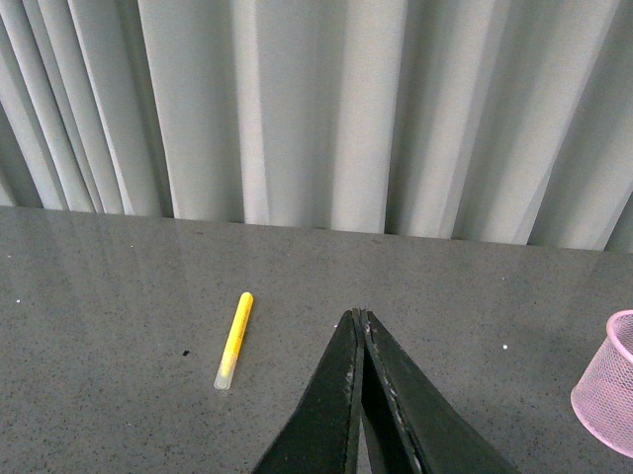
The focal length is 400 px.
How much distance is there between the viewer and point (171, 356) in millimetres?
413

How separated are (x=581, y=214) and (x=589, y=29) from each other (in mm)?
278

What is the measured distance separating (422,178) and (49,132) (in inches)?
22.63

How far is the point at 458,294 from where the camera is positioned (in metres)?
0.53

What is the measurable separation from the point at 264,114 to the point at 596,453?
1.727 feet

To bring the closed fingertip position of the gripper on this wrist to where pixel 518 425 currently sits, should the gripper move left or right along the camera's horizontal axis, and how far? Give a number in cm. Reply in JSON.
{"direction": "right", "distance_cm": 17.9}

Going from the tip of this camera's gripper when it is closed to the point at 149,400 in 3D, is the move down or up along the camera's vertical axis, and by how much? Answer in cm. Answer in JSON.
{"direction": "down", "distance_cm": 12.6}

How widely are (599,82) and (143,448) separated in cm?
69.9

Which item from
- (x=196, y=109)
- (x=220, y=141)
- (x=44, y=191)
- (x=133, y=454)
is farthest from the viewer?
(x=44, y=191)

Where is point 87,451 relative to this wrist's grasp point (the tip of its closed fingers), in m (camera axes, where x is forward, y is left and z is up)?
(0.220, 0.197, -0.151)

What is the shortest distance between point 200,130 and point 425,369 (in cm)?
45.8

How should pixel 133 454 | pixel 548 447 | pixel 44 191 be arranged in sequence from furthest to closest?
pixel 44 191
pixel 548 447
pixel 133 454

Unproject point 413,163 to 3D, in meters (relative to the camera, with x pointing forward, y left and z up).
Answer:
(0.618, -0.153, 0.124)

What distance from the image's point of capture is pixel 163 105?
1.809 feet

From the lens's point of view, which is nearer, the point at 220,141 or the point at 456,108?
the point at 456,108

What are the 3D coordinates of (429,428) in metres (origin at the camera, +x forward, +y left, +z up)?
(0.062, -0.018, -0.029)

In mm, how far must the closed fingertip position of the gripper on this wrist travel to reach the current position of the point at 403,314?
406

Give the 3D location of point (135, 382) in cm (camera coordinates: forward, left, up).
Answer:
(38.3, 17.7, -13.7)

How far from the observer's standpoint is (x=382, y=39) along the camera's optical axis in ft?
1.63

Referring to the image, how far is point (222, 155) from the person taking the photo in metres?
0.64

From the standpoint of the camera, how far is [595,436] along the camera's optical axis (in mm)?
355

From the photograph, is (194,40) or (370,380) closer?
(370,380)

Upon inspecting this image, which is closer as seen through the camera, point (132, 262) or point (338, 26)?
point (338, 26)

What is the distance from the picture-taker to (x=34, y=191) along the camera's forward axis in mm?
705

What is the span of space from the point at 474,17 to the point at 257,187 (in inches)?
14.75

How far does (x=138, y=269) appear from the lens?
547mm

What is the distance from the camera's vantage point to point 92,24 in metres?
0.50
